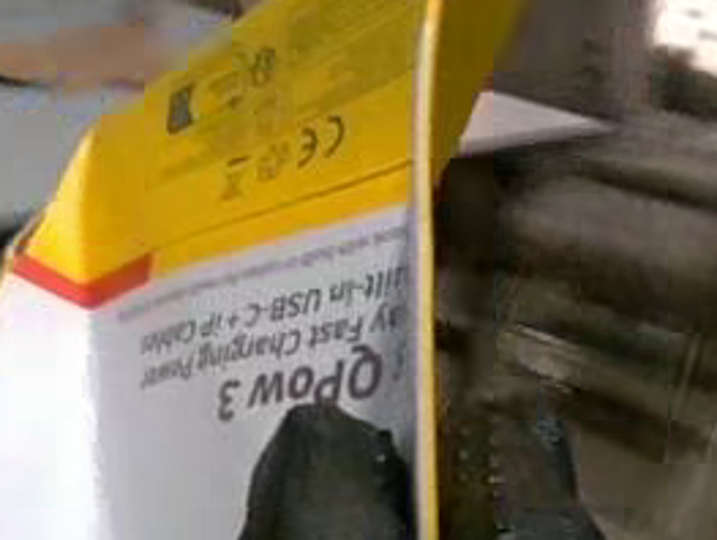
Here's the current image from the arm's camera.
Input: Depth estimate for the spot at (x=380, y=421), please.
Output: approx. 11.2 cm
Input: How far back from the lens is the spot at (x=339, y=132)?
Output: approx. 13.8 cm
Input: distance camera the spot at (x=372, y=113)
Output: approx. 13.4 cm
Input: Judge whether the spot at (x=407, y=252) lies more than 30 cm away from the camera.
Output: no
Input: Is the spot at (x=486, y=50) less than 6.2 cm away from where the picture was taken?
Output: no
